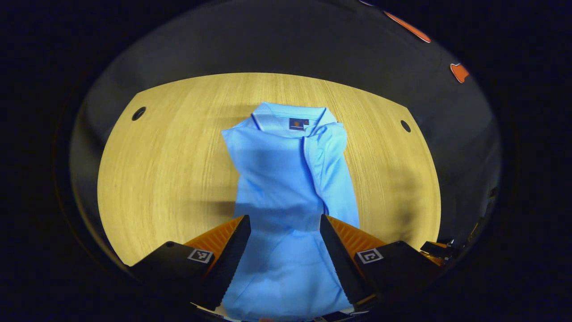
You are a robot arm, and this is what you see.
Question: Relative to pixel (406, 161), how far back does pixel (346, 81) sit in metres? Format: JSON
Answer: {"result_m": 0.079}

Question: depth of pixel (328, 87)
I need it in metres. Format: JSON
Answer: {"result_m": 0.369}

Question: Pixel (180, 199) is less than 0.47 m from camera, true? Format: JSON
Answer: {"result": true}

Question: Looking at this photo, is pixel (295, 85) farther from the camera than pixel (262, 152)? Format: JSON
Answer: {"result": true}

Question: What's the distance from my viewpoint to pixel (359, 98) in metres? Format: JSON
Answer: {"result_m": 0.377}

Question: How much is the distance from pixel (406, 161) to pixel (262, 152) in metres? Format: JSON
Answer: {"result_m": 0.387}

